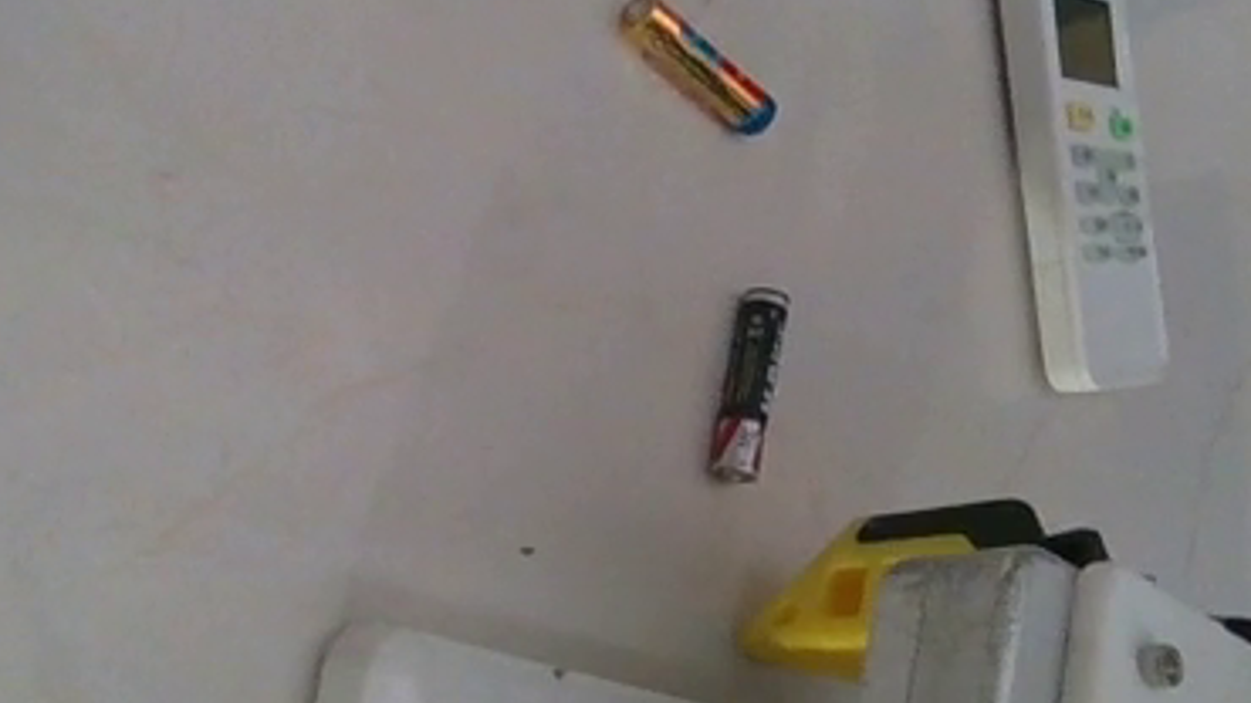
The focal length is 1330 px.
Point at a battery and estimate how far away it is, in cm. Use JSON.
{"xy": [759, 326], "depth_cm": 28.9}
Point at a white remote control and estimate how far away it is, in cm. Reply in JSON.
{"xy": [1073, 79], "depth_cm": 37.8}
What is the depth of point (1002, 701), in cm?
19.2
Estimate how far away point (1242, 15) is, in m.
0.511
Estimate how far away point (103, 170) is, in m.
0.200
